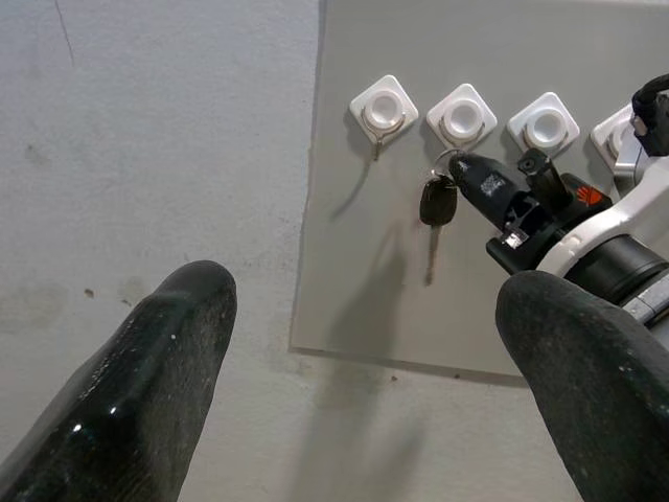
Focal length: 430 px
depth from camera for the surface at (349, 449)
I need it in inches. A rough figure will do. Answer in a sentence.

From the viewpoint of this photo, the surface at (349, 449) is 15 in away.

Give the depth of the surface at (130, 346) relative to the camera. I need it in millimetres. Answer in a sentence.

From the lens, the surface at (130, 346) is about 63 mm away.

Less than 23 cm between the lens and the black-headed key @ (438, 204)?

No

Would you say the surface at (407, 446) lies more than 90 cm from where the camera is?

No

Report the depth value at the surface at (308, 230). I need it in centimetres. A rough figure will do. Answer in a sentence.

In this image, the depth of the surface at (308, 230) is roughly 35 cm.

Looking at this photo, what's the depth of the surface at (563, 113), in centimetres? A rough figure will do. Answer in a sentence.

The surface at (563, 113) lies at roughly 31 cm from the camera.

